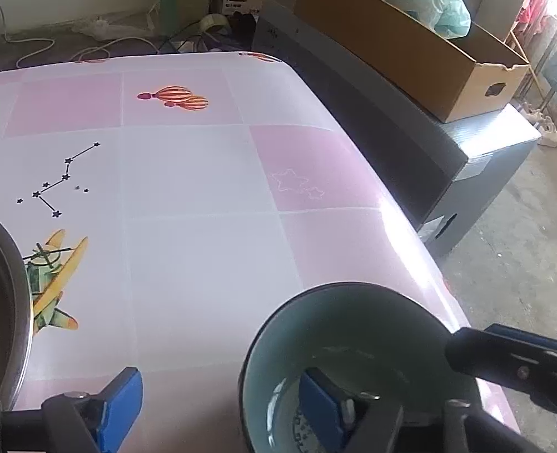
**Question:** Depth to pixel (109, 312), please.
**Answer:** about 0.210 metres

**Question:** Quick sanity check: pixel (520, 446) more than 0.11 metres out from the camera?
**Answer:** no

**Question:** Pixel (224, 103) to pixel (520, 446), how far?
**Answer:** about 0.345 metres

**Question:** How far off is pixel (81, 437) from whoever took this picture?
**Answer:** about 0.068 metres

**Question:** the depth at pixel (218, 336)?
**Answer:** about 0.218 metres

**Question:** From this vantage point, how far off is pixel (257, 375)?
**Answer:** about 0.159 metres

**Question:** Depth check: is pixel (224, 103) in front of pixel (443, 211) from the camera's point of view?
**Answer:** yes

